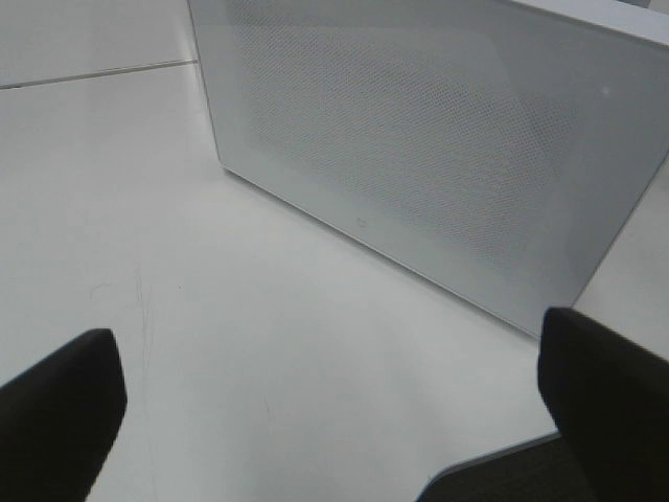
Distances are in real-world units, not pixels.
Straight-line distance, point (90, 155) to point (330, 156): 28.9 centimetres.
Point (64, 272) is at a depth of 44.2 centimetres.
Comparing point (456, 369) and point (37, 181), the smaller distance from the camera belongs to point (456, 369).
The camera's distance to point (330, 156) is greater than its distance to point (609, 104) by 15.2 centimetres.
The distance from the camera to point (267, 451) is 34.5 centimetres.
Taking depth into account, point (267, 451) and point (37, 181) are 35.9 centimetres apart.
